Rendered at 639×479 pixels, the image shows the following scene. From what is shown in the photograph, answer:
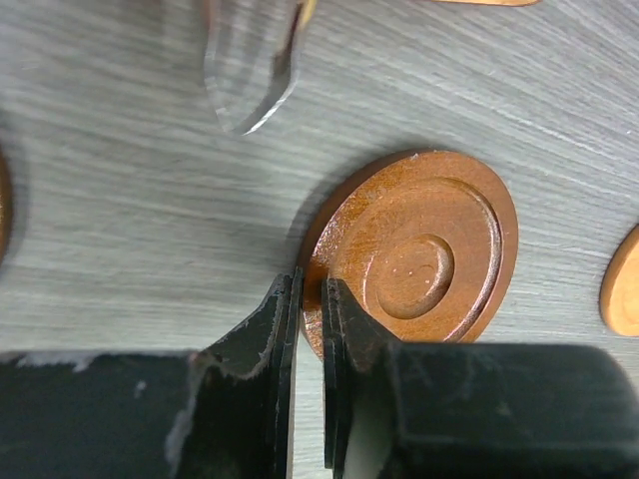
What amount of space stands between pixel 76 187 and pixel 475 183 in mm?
146

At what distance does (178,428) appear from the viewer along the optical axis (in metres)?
0.030

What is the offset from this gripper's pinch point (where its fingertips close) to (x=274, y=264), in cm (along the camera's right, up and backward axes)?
(-1.5, 0.9, -0.3)

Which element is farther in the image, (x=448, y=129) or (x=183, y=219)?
(x=448, y=129)

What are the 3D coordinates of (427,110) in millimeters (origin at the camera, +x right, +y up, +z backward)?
(43, 52, -155)

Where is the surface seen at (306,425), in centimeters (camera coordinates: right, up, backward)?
(-0.7, -8.8, -18.7)

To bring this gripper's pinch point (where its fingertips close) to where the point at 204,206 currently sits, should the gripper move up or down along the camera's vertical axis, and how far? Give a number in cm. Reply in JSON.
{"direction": "up", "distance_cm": 3.1}

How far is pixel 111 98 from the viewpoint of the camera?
0.377 feet

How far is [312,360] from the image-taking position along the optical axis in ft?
0.576

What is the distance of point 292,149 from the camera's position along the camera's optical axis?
0.140m

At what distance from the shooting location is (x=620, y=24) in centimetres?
17.7

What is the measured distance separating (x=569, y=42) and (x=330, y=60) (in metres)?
0.114

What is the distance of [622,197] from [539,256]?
63mm

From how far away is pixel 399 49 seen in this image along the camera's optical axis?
143 millimetres

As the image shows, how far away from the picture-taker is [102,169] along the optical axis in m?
0.120

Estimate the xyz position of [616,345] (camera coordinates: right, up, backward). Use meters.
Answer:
(0.208, -0.073, -0.272)

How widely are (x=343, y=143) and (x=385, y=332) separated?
0.262ft

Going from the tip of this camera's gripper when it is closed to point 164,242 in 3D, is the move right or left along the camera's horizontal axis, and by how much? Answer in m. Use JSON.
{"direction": "left", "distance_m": 0.050}

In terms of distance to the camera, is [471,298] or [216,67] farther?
[471,298]

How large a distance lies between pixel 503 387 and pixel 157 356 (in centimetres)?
2.9

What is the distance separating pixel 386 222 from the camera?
0.155m

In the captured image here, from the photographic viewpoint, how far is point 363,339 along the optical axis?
0.283 ft

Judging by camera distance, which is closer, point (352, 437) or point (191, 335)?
point (352, 437)

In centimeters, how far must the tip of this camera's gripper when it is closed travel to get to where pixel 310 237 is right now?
2.0

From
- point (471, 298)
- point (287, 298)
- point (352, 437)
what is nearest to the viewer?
point (352, 437)

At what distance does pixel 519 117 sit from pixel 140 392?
18.8cm

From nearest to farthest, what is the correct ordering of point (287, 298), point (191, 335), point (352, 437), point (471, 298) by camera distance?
point (352, 437), point (287, 298), point (191, 335), point (471, 298)
